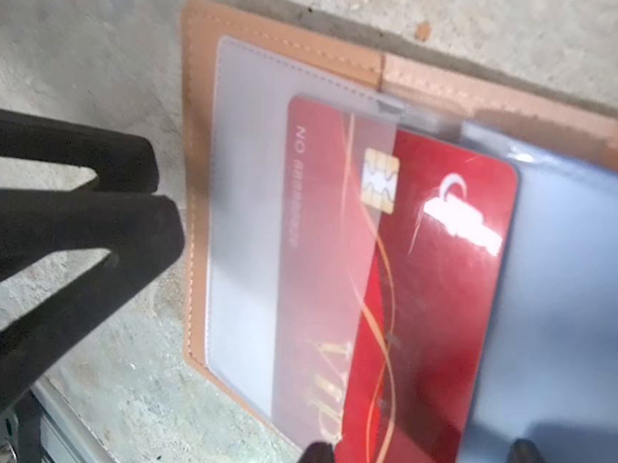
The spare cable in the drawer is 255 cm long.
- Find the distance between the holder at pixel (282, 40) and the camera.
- Its depth is about 112 mm.
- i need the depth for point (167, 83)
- Roughly 150 mm from the viewpoint.
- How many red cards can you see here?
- There is one red card.
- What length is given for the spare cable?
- 255 cm
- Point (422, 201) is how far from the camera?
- About 92 mm.
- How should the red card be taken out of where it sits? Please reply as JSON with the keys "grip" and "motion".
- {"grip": "hold the card lightly by its exposed edge", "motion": "slide it gently out of the clear pocket without bending it"}
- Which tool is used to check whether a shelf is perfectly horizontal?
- A spirit level
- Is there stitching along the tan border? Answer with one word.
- Yes
